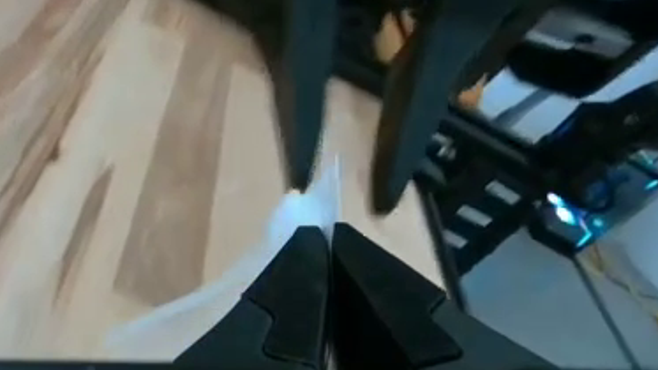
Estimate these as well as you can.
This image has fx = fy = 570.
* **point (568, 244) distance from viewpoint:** 273.7 centimeters.
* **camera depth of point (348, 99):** 57.0 centimeters.
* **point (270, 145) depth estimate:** 42.5 centimeters.
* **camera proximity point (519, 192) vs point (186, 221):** Point (186, 221).
